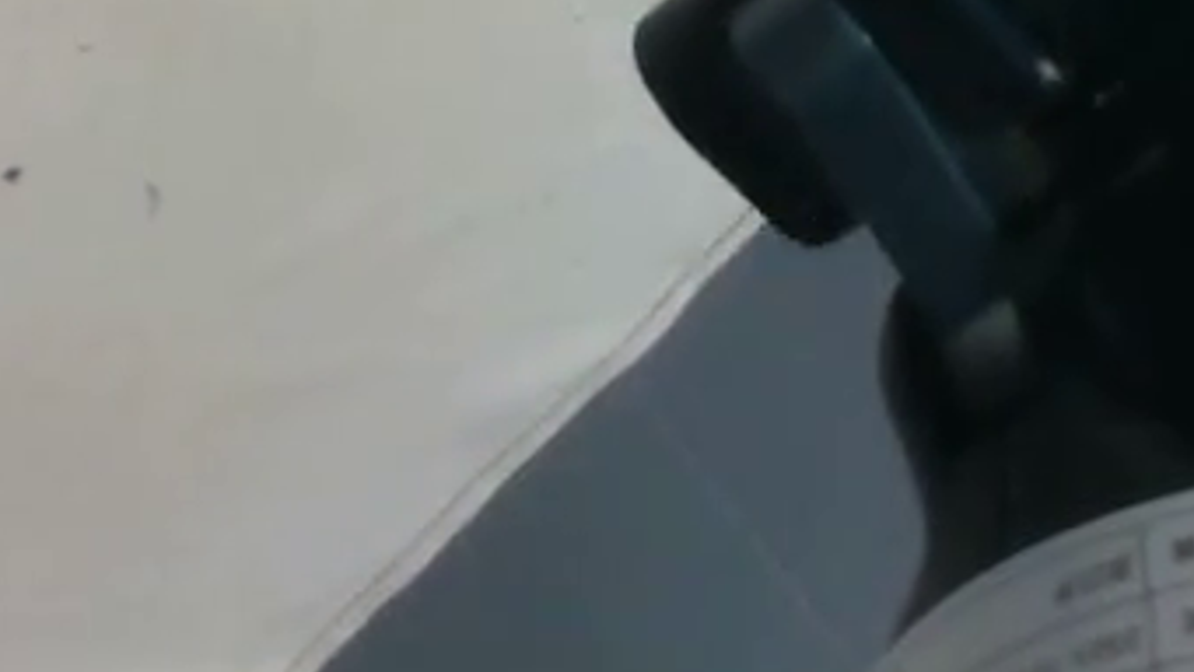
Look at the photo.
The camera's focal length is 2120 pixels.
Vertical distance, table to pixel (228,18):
0 mm
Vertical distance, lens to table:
275 mm
